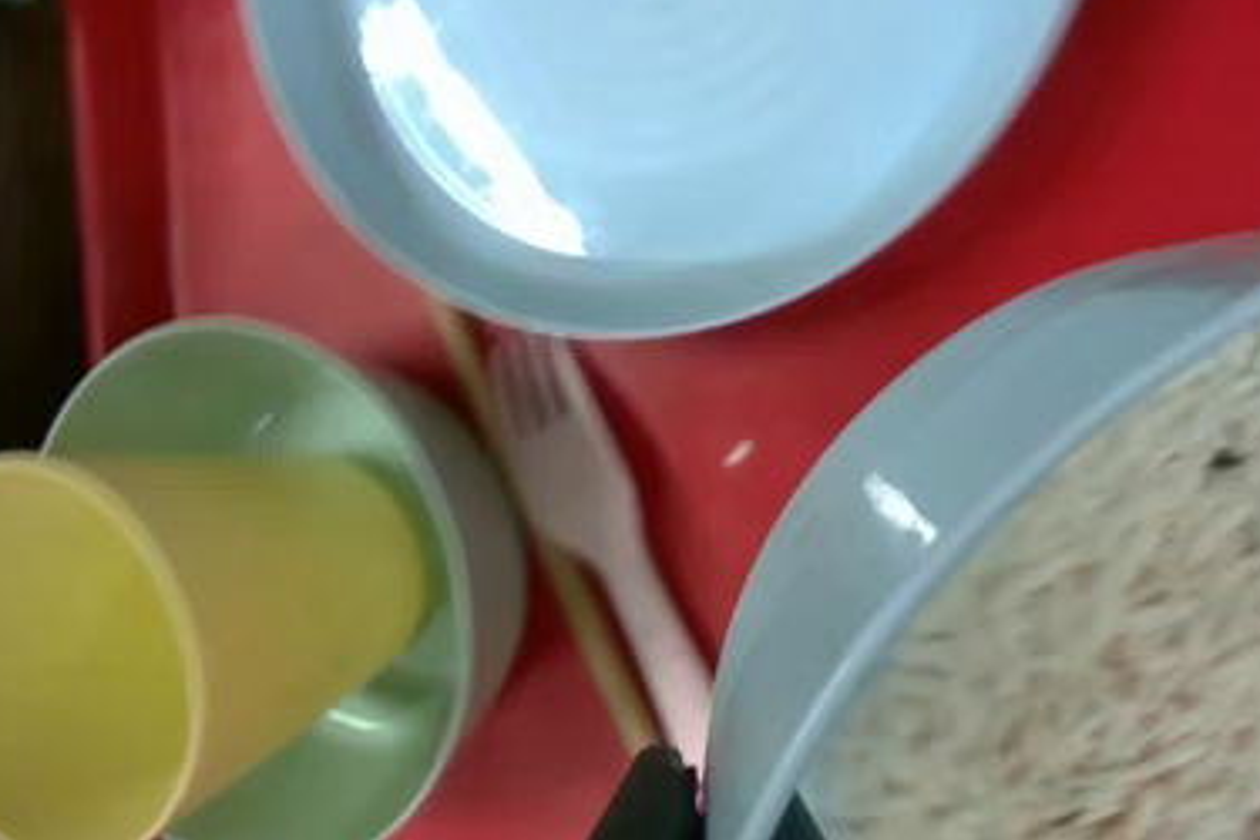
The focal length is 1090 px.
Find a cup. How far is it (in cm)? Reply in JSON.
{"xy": [48, 640], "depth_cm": 21.7}
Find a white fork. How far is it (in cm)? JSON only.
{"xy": [576, 495], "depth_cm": 24.2}
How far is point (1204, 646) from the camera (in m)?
0.122
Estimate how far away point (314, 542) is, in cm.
21.9
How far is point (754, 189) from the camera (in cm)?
22.5
